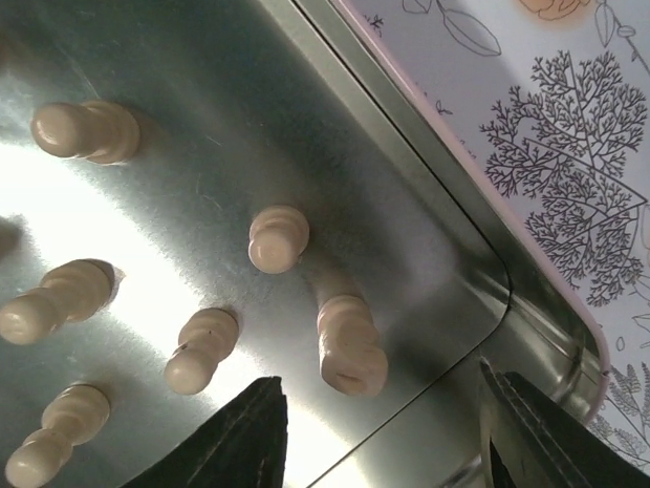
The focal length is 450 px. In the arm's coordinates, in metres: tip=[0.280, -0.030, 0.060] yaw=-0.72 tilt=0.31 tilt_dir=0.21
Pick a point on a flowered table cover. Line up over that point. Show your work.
Flowered table cover: pixel (629, 97)
Spot straight below the gripper: (382, 373)
Offset right in the image ≈ 0.087 m
Offset up in the image ≈ 0.067 m
Image right, in the arm's axes = (cos(yaw), sin(yaw)) = (cos(-0.72), sin(-0.72)) = (0.752, -0.659)
Image up, in the arm's axes = (-sin(yaw), cos(yaw)) = (0.659, 0.752)
Move = offset right · image right + offset up · image up = 0.087 · (0.752, -0.659) + 0.067 · (0.659, 0.752) = (0.110, -0.007) m
Target = tip + move = (0.280, -0.030) + (0.110, -0.007) = (0.390, -0.037) m
Distance to move = √(0.110² + (-0.007)²) = 0.110 m
Lined up before the move (within 0.02 m)? 0.110 ≥ 0.02, so no
